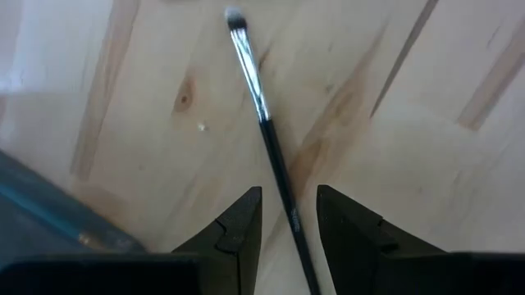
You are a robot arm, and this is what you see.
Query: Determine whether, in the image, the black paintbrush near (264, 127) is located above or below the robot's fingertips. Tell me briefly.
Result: The black paintbrush near (264, 127) appears above the robot's fingertips in the image.
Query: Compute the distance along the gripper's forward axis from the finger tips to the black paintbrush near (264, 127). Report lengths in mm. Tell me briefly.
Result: Close to 22 mm.
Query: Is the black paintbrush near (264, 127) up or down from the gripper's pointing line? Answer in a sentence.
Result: Shift up.
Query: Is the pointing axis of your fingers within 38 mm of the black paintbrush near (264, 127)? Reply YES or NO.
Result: YES
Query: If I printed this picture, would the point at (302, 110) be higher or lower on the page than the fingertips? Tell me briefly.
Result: In the picture, the point at (302, 110) appears higher than the fingertips.
